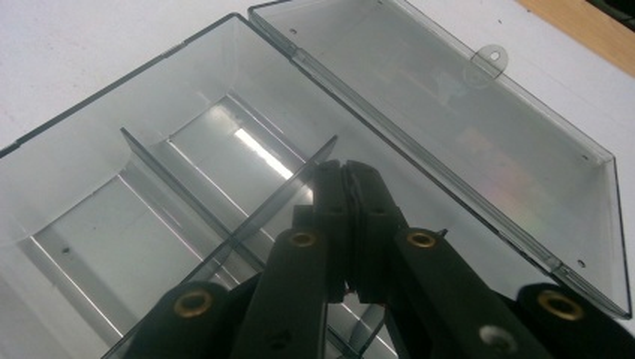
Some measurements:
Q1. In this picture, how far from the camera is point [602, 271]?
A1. It's 16.5 cm away.

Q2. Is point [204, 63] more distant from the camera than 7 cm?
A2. Yes.

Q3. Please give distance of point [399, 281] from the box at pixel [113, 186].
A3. 12.6 cm or so.

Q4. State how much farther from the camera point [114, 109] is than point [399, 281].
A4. 4.6 cm behind.

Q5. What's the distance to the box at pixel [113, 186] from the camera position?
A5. Somewhere near 13.7 cm.

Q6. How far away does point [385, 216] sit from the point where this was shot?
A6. Maybe 7.8 cm.

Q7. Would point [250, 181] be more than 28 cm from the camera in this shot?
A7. No.

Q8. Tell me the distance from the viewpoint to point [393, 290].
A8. Roughly 7.4 cm from the viewpoint.

